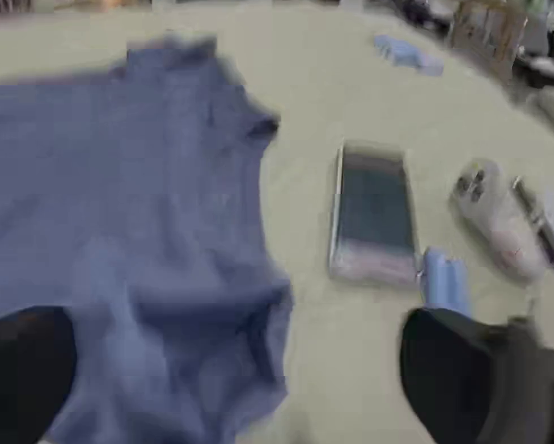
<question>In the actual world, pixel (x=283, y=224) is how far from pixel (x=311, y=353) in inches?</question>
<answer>about 4.5 in</answer>
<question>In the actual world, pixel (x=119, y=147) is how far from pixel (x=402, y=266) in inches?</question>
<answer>about 12.1 in</answer>
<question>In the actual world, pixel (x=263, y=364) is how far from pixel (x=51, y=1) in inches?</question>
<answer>about 94.2 in</answer>
